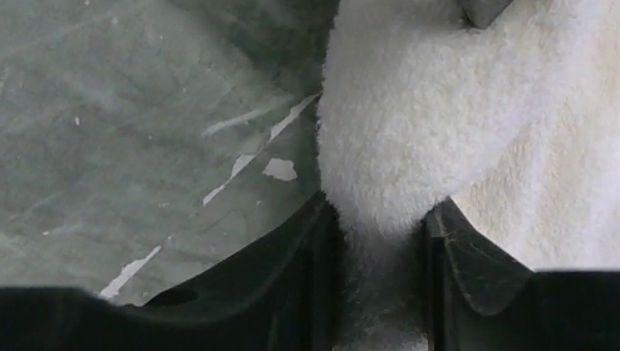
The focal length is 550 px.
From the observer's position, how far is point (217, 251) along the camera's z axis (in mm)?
158

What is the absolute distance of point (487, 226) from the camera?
0.512ft

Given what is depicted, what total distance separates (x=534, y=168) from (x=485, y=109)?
46mm

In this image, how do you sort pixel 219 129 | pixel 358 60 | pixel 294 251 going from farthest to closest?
pixel 219 129
pixel 358 60
pixel 294 251

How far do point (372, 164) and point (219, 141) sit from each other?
0.044 metres

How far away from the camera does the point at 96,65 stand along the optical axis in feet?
0.427

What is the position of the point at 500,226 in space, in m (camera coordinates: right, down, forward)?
(0.057, 0.015, 0.157)

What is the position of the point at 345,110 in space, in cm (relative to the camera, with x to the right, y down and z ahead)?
(0.8, -1.5, 12.3)

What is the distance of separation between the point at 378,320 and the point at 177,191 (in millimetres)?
61

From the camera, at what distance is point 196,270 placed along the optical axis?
15.9 centimetres

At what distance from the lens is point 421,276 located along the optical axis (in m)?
0.128

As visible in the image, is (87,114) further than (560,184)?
No

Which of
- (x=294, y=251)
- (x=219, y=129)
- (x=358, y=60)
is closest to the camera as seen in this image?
(x=294, y=251)

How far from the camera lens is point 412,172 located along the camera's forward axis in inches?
4.73

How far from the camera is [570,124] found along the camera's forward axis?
5.91 inches

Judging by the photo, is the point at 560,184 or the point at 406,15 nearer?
the point at 406,15

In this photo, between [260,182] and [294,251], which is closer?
[294,251]

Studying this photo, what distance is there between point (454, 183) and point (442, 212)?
1.2 cm

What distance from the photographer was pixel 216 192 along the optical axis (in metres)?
0.150

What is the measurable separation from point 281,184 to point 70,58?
0.059m

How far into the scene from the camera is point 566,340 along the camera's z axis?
0.101 feet

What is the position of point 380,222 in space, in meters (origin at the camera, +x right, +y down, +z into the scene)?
(0.016, 0.011, 0.124)

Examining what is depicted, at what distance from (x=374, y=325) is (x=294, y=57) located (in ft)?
0.226
